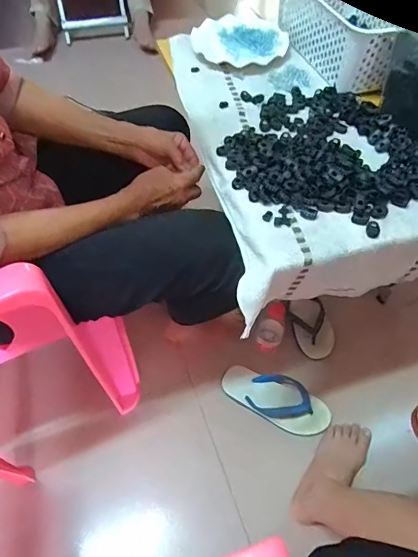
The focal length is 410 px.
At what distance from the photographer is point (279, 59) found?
72.4 cm

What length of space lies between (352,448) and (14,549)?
65.5 cm

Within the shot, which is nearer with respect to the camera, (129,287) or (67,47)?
(129,287)

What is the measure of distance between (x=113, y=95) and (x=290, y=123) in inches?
53.47

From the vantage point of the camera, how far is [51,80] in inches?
64.53

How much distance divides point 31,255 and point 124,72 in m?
1.46

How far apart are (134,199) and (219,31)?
0.40m

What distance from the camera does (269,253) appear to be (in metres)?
0.50

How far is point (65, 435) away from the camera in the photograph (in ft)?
2.78

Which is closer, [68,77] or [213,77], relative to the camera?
[213,77]

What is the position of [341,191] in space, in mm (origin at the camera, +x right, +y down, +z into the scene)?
(174, -114, 538)

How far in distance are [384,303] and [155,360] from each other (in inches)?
23.01

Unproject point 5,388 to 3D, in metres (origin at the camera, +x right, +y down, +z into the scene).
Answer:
(-0.422, 0.228, 0.851)

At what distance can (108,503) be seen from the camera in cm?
80.2

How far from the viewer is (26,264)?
51.5cm

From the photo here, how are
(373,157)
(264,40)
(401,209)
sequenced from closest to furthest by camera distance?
(401,209), (373,157), (264,40)

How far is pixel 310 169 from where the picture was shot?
545mm

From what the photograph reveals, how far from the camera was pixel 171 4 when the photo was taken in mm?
2114

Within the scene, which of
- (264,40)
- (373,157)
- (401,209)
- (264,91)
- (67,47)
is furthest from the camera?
(67,47)

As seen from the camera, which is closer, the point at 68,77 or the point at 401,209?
the point at 401,209

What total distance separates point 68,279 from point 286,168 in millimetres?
333

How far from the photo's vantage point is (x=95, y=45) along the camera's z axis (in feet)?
5.39

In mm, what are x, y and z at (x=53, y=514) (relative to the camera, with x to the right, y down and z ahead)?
(-295, 447, 777)
